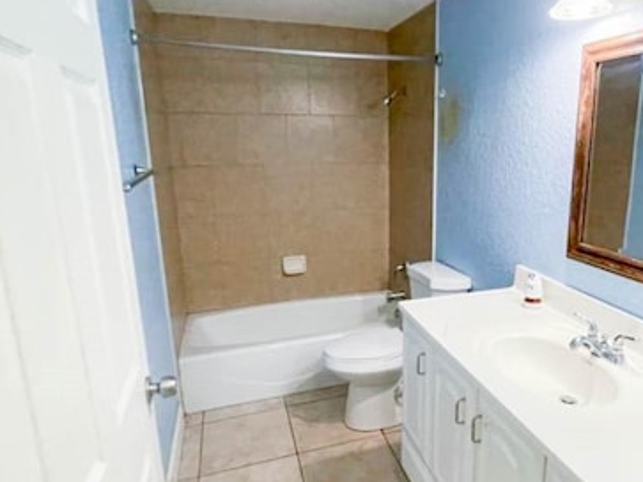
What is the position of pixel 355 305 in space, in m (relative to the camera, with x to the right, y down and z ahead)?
(0.26, 0.46, 3.38)

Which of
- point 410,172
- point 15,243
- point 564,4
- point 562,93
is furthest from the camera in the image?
point 410,172

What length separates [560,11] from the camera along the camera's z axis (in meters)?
1.30

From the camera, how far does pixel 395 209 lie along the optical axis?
3.20 metres

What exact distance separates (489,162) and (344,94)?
139 centimetres

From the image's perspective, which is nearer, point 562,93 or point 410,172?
point 562,93

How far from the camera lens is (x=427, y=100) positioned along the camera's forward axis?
101 inches

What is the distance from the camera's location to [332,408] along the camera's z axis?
263 centimetres

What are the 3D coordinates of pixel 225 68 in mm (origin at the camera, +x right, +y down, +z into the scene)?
(-532, -1013, 2987)

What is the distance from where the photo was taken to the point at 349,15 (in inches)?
108

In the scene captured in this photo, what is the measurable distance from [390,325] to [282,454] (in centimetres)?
97

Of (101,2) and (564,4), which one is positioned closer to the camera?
(564,4)

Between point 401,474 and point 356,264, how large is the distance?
161 cm

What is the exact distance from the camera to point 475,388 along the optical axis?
50.7 inches

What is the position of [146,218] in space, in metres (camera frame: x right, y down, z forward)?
(-0.71, -0.09, 2.19)

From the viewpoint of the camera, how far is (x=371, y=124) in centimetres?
321

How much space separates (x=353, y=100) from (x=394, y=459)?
217 centimetres

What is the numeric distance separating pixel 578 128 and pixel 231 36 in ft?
7.11

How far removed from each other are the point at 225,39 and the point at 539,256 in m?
2.22

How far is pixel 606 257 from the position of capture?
142 cm

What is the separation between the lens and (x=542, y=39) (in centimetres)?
163

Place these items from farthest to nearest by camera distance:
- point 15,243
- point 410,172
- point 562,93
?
point 410,172
point 562,93
point 15,243

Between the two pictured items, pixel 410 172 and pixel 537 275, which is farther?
pixel 410 172
